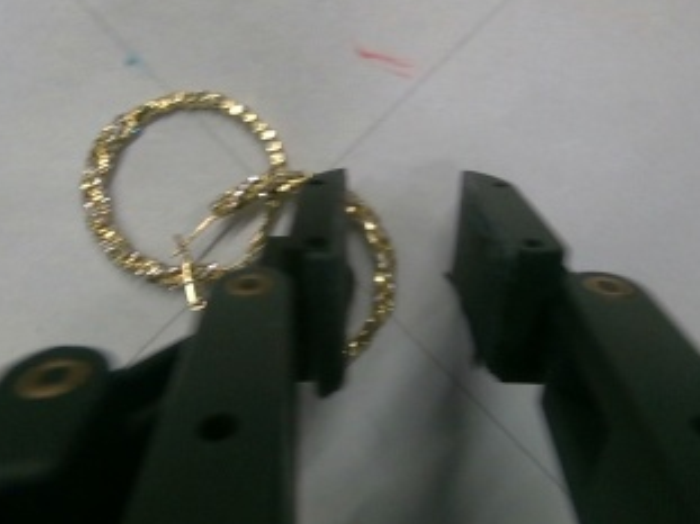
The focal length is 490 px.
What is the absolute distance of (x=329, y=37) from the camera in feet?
0.374

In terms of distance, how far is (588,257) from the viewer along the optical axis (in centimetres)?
11.0

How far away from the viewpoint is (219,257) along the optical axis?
108 millimetres

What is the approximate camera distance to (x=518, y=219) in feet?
0.256

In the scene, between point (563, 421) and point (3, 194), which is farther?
point (3, 194)

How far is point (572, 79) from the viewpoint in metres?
0.113

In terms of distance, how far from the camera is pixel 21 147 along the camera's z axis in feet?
0.364

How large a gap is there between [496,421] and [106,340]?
0.283ft

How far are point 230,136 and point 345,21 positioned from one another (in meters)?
0.038

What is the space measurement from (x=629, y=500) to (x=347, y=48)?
0.103 m

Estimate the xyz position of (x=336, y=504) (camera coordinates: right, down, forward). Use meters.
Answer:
(-0.003, 0.052, 0.104)

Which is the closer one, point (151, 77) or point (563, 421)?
point (563, 421)

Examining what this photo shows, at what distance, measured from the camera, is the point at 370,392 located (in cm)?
10.6

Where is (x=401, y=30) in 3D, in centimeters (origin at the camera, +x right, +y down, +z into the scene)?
(1.2, -5.5, 11.4)

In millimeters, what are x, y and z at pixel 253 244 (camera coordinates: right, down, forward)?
(-21, -4, 108)

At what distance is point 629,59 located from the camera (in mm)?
114

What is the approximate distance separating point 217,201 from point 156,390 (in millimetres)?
54

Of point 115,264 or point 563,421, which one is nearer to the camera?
point 563,421

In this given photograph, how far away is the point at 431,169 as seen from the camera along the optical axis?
0.111 meters

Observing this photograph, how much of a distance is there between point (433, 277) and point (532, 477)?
4.9 cm

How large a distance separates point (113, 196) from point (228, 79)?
3.7 centimetres
